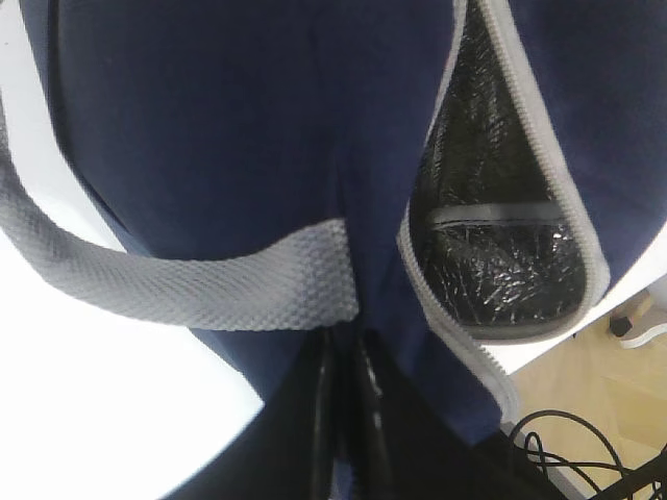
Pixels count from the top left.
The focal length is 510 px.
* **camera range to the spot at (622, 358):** 1343 mm.
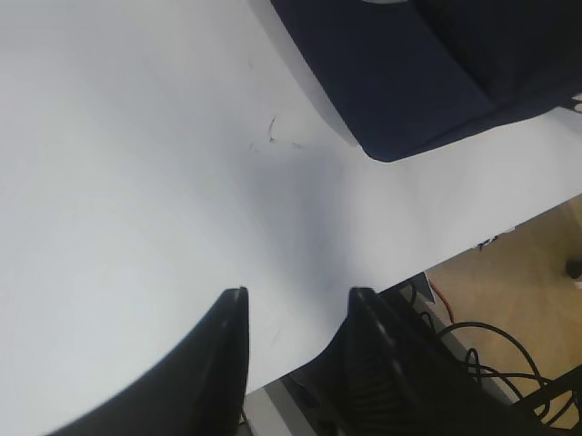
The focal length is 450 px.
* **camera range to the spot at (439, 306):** 1177 mm.
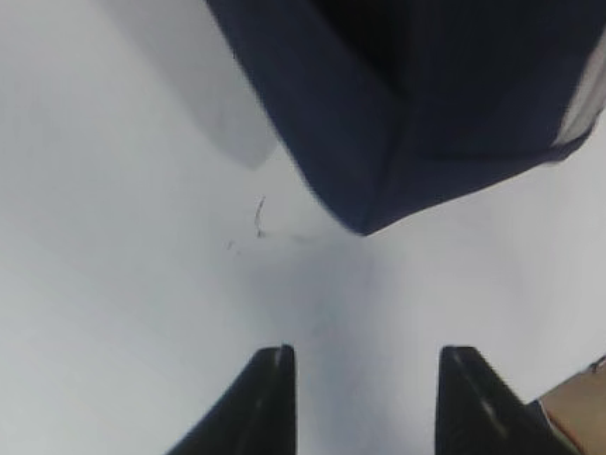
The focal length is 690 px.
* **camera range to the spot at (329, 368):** 355 mm.
